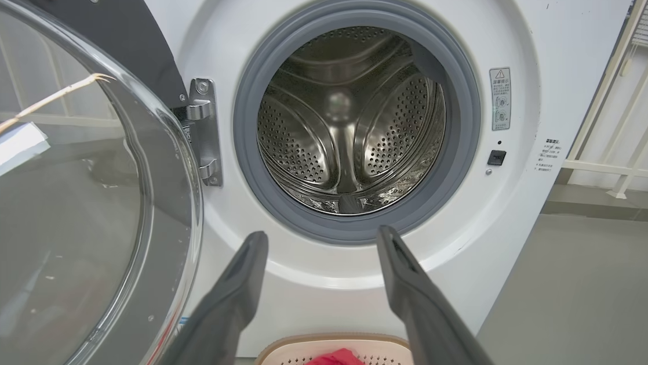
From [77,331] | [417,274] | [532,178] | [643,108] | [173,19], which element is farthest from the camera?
[643,108]

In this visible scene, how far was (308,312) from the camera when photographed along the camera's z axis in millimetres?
472

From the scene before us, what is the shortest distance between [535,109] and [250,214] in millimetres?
393

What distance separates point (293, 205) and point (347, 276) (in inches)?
5.88

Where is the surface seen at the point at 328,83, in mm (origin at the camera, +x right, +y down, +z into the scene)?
(10, -206, 595)

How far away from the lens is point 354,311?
0.474 metres

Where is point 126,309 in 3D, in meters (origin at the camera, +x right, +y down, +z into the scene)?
(-0.166, 0.107, 0.237)

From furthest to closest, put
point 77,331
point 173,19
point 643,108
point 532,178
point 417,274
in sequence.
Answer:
point 643,108 > point 532,178 > point 173,19 > point 77,331 > point 417,274

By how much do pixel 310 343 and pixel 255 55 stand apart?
421 millimetres

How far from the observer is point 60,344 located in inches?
7.40

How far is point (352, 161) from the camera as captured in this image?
0.680m

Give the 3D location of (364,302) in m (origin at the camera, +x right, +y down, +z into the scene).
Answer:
(0.067, 0.198, 0.466)

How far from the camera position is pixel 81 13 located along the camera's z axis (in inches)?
6.94

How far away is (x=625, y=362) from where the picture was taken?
22.48 inches

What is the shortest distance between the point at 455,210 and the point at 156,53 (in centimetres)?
40.8

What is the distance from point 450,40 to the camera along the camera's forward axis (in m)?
0.312

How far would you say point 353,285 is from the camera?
454 millimetres

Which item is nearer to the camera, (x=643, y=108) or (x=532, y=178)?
(x=532, y=178)

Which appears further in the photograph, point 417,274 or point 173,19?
point 173,19

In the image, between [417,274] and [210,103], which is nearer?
[417,274]

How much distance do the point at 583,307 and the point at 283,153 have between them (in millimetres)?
885

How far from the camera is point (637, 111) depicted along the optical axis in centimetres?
105.0

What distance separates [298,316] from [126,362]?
306 mm
